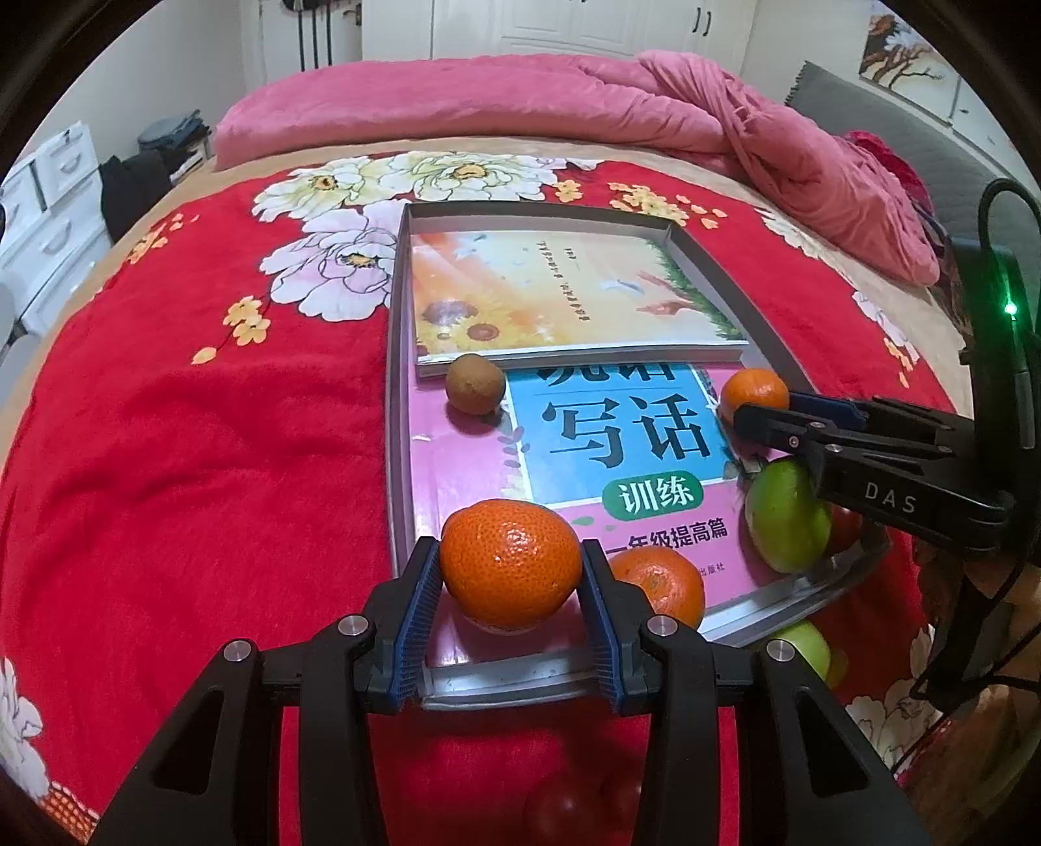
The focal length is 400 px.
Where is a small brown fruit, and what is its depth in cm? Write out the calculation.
Pixel: (475, 386)
Endpoints: (448, 370), (500, 401)
Size in the image = sqrt((500 - 448)^2 + (401 - 370)^2) = 61 px
Real size ≈ 2.6 cm
Depth = focal length * real size / size in the image = 400 * 2.6 / 61 = 17.0 cm
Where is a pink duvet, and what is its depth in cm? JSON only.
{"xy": [691, 124], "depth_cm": 49.0}
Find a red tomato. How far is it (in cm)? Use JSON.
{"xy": [847, 524], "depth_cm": 13.8}
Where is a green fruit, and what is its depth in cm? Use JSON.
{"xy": [789, 524], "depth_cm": 13.3}
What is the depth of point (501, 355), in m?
0.188
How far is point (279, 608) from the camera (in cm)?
12.6
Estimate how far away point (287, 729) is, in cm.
10.1
